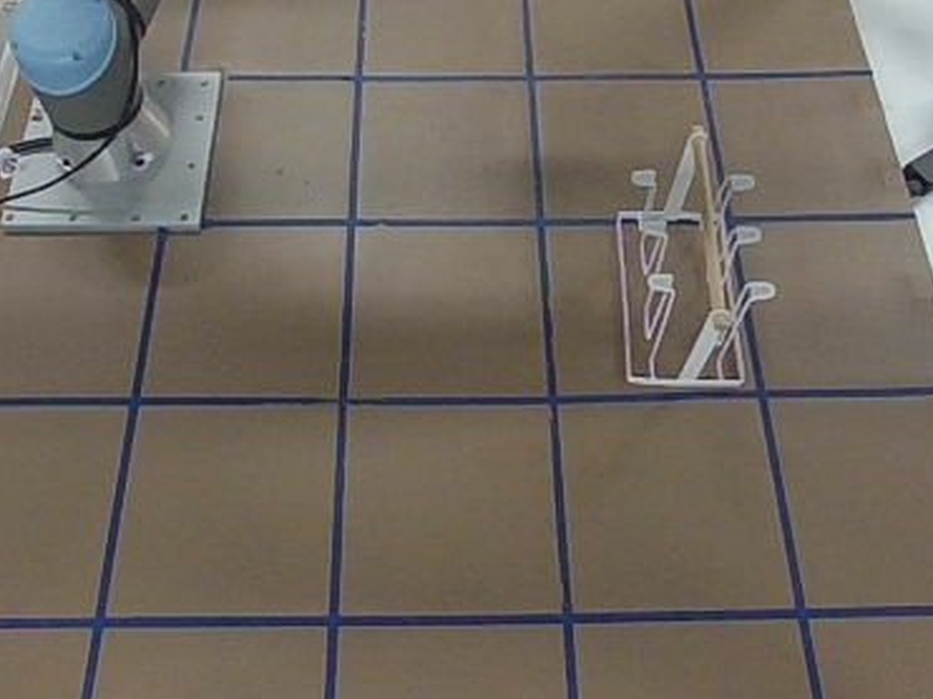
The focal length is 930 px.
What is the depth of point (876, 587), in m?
0.957
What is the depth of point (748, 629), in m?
0.937
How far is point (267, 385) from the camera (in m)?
1.075
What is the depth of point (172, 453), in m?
1.035
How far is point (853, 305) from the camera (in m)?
1.118
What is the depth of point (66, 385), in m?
1.073
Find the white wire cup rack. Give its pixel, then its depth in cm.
(682, 310), 111.7 cm
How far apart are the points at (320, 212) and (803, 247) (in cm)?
60.9
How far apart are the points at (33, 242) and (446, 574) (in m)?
0.658
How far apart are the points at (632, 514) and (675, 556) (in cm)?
6.0
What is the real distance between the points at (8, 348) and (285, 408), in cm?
34.1
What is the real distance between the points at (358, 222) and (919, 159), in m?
0.788
